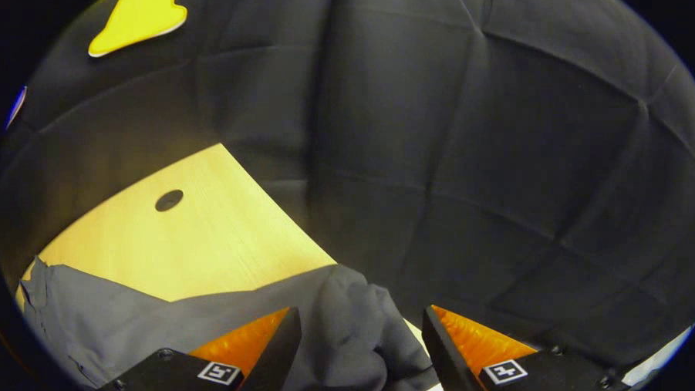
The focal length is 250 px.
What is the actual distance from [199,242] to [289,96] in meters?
0.351

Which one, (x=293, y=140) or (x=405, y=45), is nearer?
(x=405, y=45)

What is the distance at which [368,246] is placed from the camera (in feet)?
1.961

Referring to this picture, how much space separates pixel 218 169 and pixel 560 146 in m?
0.625

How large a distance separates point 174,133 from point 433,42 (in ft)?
1.594

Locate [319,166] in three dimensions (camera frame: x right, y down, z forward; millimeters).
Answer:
(-63, -74, 555)

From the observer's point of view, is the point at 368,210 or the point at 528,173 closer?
the point at 528,173

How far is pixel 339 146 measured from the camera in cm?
50.7

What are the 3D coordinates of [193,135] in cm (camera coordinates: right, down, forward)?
(-28.7, -13.1, 38.6)

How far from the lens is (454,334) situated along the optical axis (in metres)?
0.092

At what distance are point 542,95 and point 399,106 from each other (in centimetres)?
26.1

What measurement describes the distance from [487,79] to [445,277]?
497 mm

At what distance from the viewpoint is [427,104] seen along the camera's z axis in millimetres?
386

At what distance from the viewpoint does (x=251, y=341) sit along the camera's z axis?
3.57 inches

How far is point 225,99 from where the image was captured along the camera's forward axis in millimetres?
384

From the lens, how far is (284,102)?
0.453 metres

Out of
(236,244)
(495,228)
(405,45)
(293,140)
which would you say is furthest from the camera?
(293,140)

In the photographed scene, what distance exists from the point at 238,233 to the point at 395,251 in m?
0.383

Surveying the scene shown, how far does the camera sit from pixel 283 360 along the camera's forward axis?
0.091 metres

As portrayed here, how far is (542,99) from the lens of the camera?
28.2 cm

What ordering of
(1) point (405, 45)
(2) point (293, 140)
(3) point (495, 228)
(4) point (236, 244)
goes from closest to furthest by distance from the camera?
(4) point (236, 244), (1) point (405, 45), (3) point (495, 228), (2) point (293, 140)

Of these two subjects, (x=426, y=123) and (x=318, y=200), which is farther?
(x=318, y=200)

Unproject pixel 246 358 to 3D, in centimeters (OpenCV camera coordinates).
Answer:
(-4.3, 7.6, 7.5)
